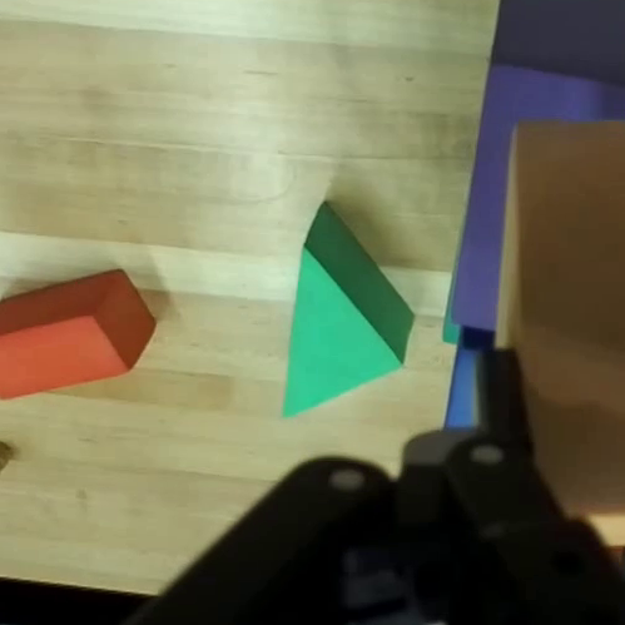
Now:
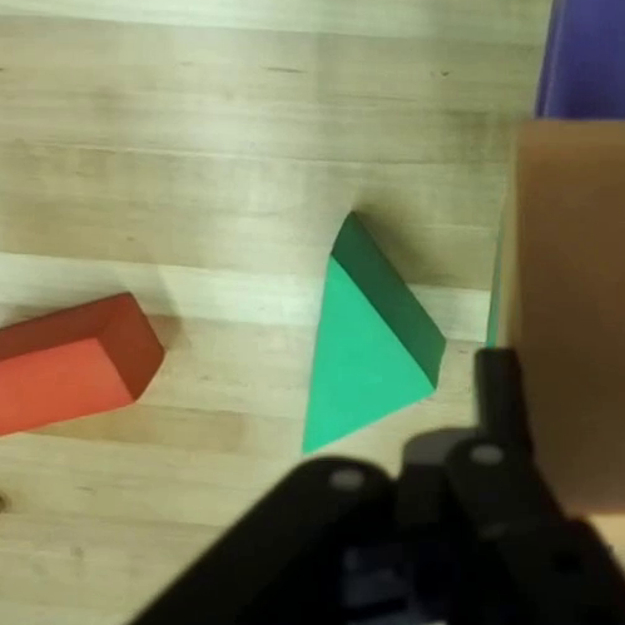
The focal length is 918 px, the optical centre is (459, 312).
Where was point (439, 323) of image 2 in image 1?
[408, 301]
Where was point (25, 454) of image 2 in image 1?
[30, 409]
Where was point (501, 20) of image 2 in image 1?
[460, 32]
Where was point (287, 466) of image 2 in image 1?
[272, 423]
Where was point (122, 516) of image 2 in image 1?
[122, 464]
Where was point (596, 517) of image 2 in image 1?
on the gripper
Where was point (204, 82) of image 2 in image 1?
[185, 82]
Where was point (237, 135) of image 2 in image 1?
[217, 131]
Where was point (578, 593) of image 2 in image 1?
on the gripper
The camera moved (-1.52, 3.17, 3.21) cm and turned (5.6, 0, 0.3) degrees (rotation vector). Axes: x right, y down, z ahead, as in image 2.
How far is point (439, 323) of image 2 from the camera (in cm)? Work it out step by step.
In image 1: (408, 301)
Lens distortion: small
With the camera's turn undone = (408, 301) rotated by (-5.6, 0, -0.3) degrees = (408, 391)
Parallax in y = 391 - 323 = 68 px
Pixels from centre = 391 - 312 = 79 px
Depth = (focal length × move down - pixels from centre × move ahead) / parallax = (918 × 3.17 - 79 × 3.21) / 68 = (2910.06 - 253.59) / 68 = 2656.47 / 68 = 39.1 cm
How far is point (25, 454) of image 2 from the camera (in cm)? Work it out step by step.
In image 1: (30, 409)
Lens distortion: small
With the camera's turn undone = (30, 409) rotated by (-5.6, 0, -0.3) degrees = (24, 503)
Parallax in y = 503 - 454 = 49 px
Pixels from centre = 503 - 312 = 191 px
Depth = (focal length × move down - pixels from centre × move ahead) / parallax = (918 × 3.17 - 191 × 3.21) / 49 = (2910.06 - 613.11) / 49 = 2296.95 / 49 = 46.9 cm
